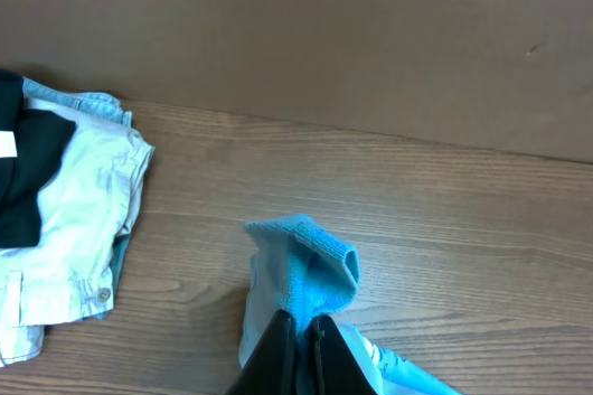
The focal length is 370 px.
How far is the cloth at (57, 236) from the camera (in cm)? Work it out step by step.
Real size ≈ 27.5 cm
Opposite edges: (11, 362), (101, 120)
Size in the image = sqrt((101 - 11)^2 + (362 - 120)^2) = 258 px
Depth = focal length * real size / size in the image = 370 * 27.5 / 258 = 39.4 cm
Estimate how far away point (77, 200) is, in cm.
39.3
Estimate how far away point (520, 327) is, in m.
0.489
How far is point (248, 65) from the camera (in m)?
0.429
